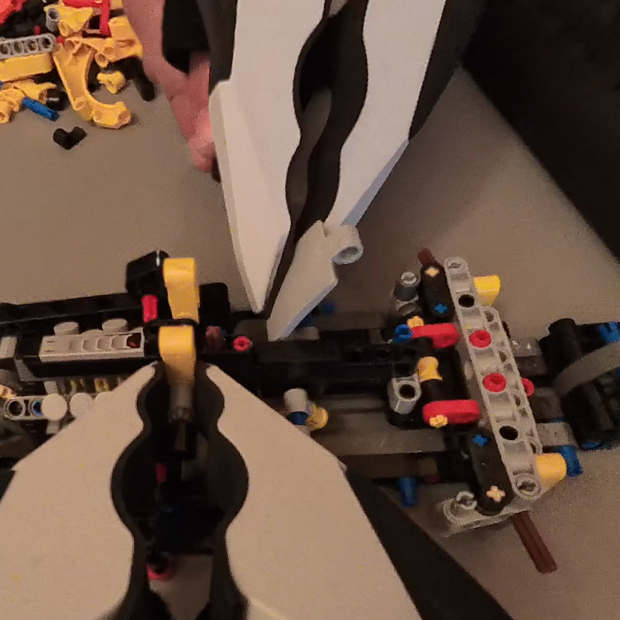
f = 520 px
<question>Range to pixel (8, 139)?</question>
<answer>about 27.4 centimetres</answer>
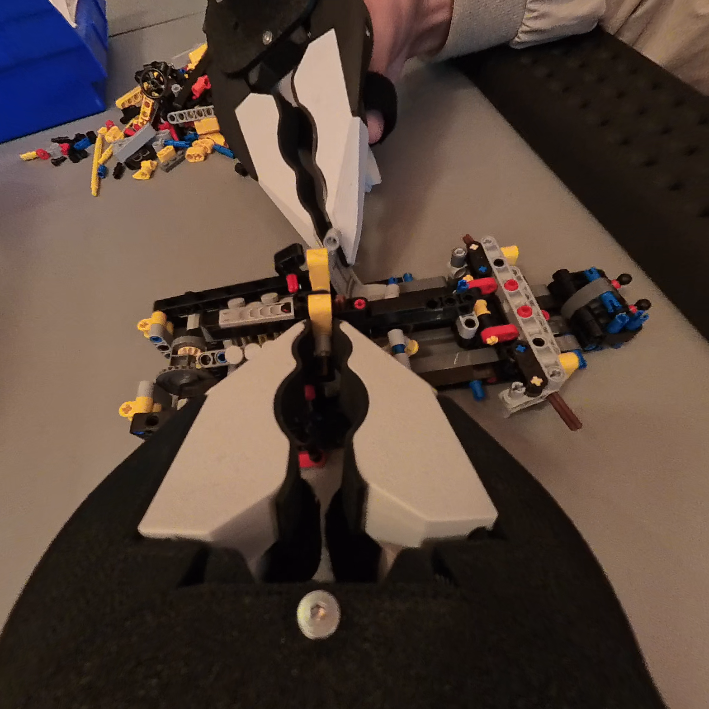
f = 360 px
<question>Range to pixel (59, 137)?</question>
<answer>about 32.9 centimetres</answer>
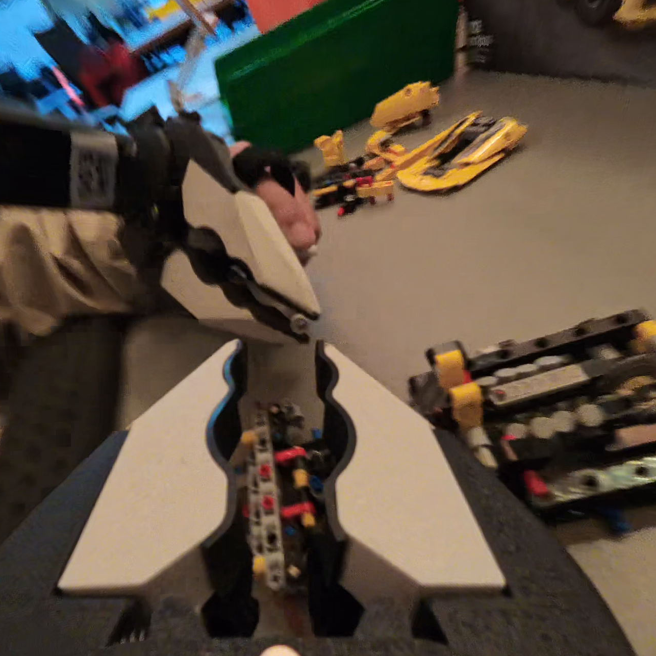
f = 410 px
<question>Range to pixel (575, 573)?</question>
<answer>about 6.4 centimetres</answer>
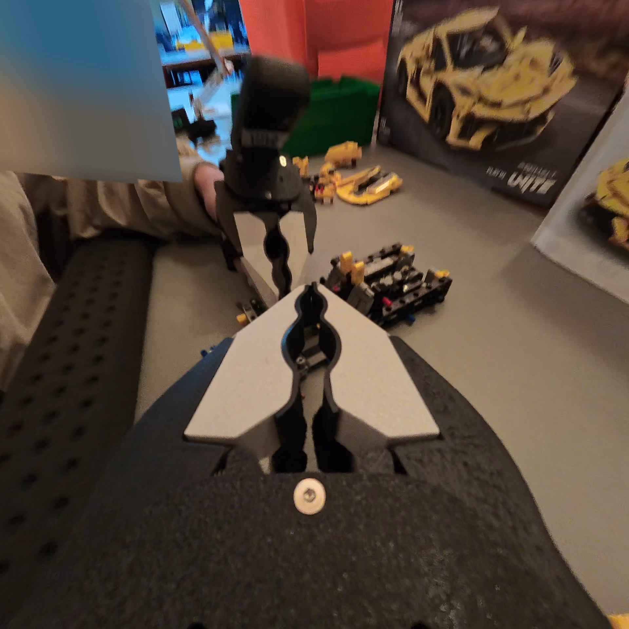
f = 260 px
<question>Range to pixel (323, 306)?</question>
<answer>about 11.6 centimetres</answer>
